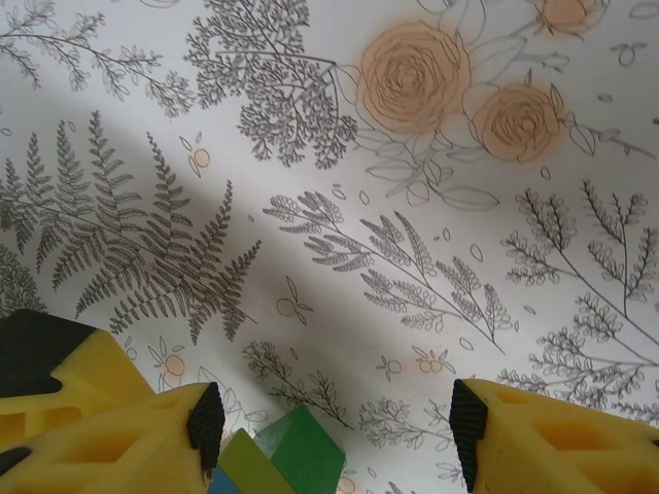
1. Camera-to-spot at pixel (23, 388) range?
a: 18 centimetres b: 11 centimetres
b
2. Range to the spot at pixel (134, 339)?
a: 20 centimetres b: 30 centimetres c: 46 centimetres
a
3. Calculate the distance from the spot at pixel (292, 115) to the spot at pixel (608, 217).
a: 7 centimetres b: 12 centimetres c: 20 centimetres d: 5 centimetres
b
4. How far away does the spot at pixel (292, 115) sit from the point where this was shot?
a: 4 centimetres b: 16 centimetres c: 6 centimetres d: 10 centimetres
b
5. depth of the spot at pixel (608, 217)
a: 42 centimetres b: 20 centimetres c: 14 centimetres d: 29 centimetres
c
